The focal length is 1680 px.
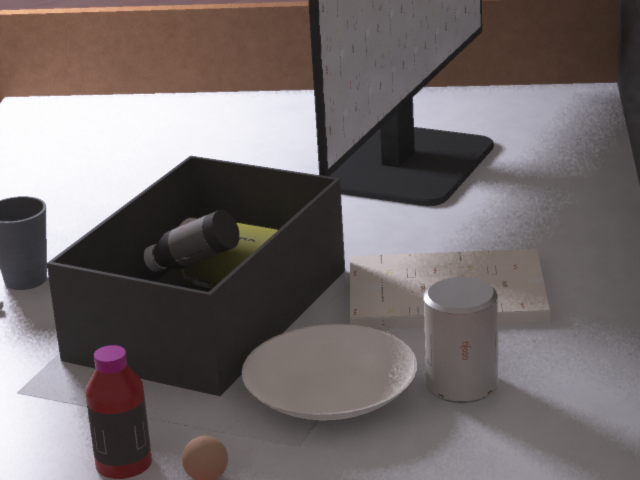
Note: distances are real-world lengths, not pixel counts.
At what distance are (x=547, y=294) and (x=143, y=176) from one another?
630 millimetres

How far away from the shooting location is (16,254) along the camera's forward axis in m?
1.957

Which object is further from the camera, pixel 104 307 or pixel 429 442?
pixel 104 307

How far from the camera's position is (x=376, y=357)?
177.1 centimetres

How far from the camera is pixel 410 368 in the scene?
172.1 centimetres

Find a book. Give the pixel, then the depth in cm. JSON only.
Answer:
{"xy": [407, 277], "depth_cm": 192.7}

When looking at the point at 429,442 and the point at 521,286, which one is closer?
the point at 429,442

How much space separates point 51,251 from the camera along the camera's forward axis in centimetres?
207.3

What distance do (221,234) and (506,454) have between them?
422mm

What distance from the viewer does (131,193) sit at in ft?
7.266

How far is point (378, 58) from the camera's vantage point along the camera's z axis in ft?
6.799

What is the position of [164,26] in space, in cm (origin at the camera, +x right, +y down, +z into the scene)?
(-23.0, -31.6, 248.7)

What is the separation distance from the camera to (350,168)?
222.3cm

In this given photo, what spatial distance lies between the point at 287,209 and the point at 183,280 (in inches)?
5.84

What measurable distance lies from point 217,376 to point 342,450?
17.0 centimetres

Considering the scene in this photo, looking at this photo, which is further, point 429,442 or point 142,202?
point 142,202

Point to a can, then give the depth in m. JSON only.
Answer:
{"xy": [461, 339], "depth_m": 1.670}

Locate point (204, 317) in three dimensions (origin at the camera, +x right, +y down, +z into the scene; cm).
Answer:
(-11.7, 7.9, 170.7)

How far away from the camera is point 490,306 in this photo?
5.471ft
